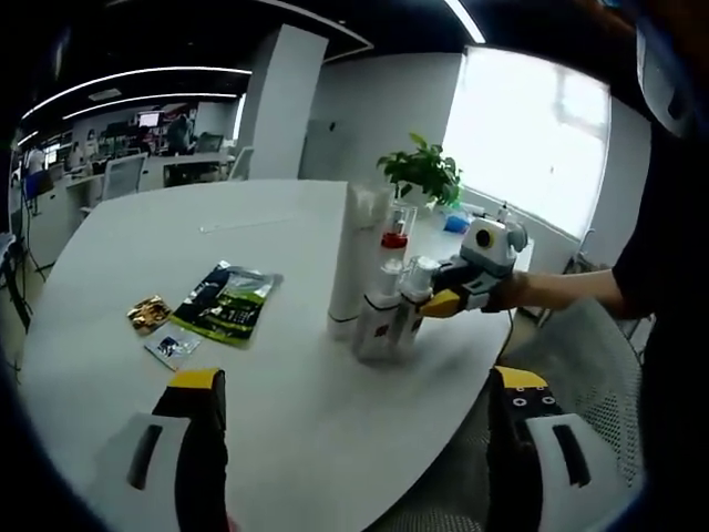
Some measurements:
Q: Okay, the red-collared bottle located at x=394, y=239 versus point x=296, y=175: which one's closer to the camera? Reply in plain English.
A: When the red-collared bottle located at x=394, y=239 and point x=296, y=175 are compared by distance to the camera, the closer is the red-collared bottle located at x=394, y=239.
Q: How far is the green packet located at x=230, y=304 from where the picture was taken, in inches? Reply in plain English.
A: The camera is separated from the green packet located at x=230, y=304 by 11.0 inches.
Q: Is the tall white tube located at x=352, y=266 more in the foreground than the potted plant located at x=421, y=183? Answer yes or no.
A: Yes.
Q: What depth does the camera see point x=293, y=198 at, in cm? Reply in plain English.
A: Point x=293, y=198 lies at roughly 82.1 centimetres from the camera.
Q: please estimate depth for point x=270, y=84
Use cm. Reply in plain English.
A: From where the picture was taken, point x=270, y=84 is about 204.3 centimetres away.
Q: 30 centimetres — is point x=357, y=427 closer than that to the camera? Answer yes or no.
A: Yes.
